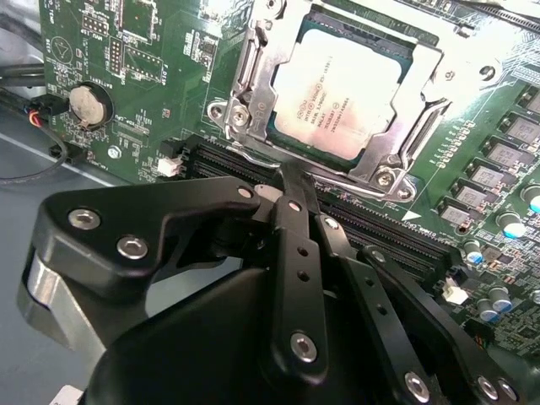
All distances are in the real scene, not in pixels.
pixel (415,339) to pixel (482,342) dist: 108 millimetres.
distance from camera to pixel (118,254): 69 millimetres.
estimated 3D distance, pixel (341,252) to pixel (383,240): 62 millimetres.
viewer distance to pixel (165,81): 157 millimetres.
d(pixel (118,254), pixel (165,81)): 112 millimetres.
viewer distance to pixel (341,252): 112 millimetres.
